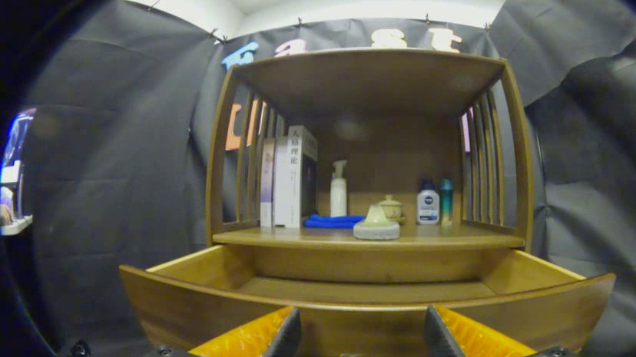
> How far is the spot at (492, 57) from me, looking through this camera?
approximately 93.7 cm
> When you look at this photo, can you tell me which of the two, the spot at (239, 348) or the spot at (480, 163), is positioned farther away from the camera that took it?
the spot at (480, 163)
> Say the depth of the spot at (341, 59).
approximately 44.2 cm
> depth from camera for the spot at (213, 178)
approximately 42.0 cm
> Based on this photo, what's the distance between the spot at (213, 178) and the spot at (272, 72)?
approximately 28.5 cm
